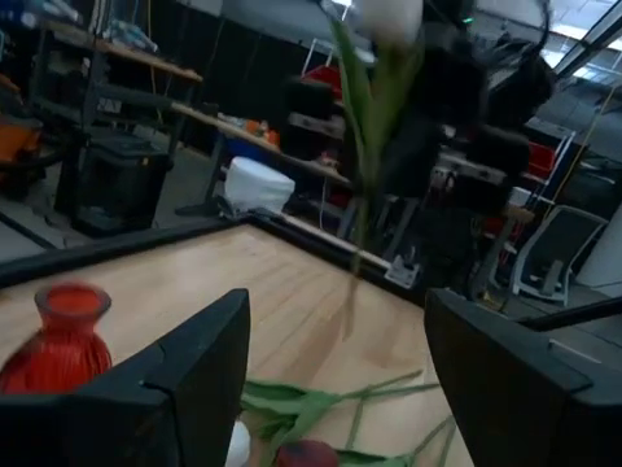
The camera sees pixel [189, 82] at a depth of 155.4 inches.
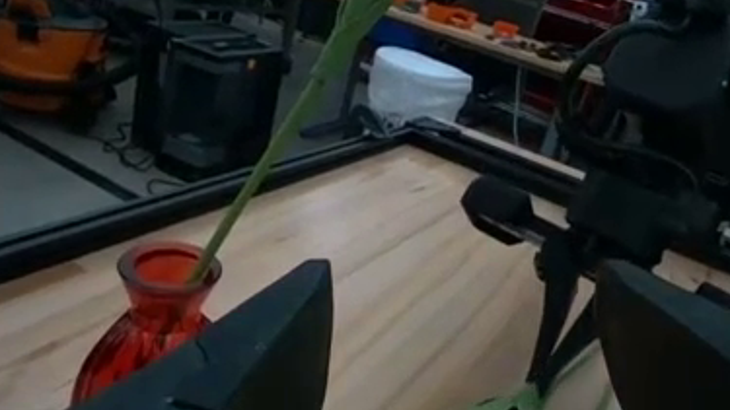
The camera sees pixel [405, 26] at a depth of 118.9 inches.
